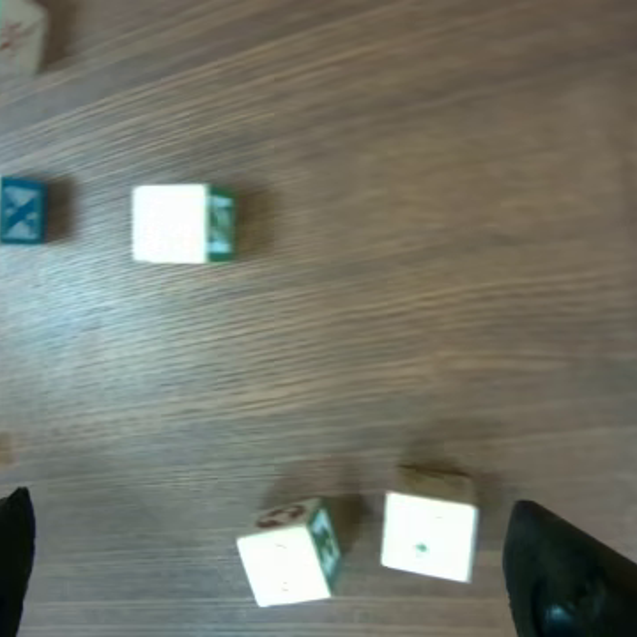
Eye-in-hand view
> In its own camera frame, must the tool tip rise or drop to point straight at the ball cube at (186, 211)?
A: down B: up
B: up
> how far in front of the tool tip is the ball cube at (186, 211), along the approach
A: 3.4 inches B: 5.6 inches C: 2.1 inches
B: 5.6 inches
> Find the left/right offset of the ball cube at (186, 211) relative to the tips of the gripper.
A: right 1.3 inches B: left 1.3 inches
B: left 1.3 inches
